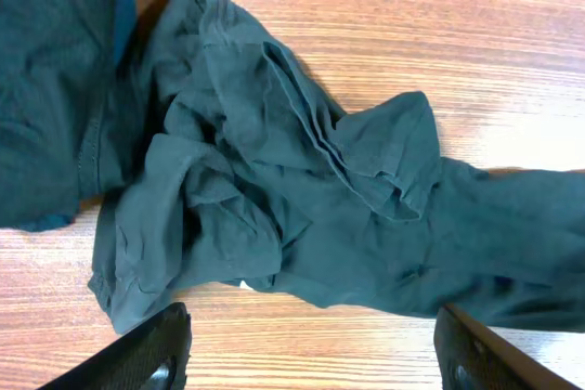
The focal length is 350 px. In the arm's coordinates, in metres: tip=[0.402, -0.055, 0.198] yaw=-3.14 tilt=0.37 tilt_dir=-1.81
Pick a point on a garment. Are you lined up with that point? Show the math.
Garment: pixel (299, 198)
Spot straight below the gripper: (292, 213)
Offset right in the picture: about 0.006 m
Offset up in the picture: about 0.012 m
Picture right, in the arm's axes = (cos(yaw), sin(yaw)) = (cos(-3.14), sin(-3.14)) = (-1.000, -0.002)
Picture up, in the arm's axes = (-sin(yaw), cos(yaw)) = (0.002, -1.000)
Move = offset right * picture right + offset up * picture up = 0.006 * (-1.000, -0.002) + 0.012 * (0.002, -1.000) = (-0.006, -0.012) m
New position = tip + move = (0.402, -0.055) + (-0.006, -0.012) = (0.396, -0.067) m
Distance to move = sqrt((-0.006)^2 + (-0.012)^2) = 0.013 m
Lined up (within 0.02 m)? 0.013 < 0.02, so yes
